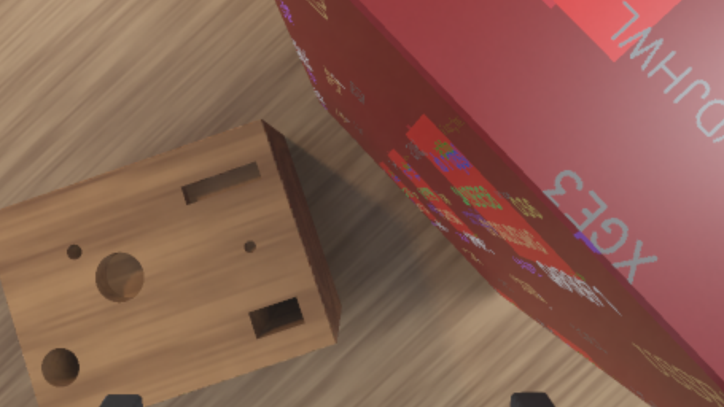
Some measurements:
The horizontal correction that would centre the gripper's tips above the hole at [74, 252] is 4.5 inches.
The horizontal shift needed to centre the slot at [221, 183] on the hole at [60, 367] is 4.0 inches.
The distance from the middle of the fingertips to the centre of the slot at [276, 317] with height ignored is 1.0 inches.
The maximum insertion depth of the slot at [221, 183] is 0.3 inches.
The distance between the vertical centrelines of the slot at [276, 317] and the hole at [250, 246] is 1.2 inches.
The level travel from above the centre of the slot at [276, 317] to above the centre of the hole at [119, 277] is 2.6 inches.
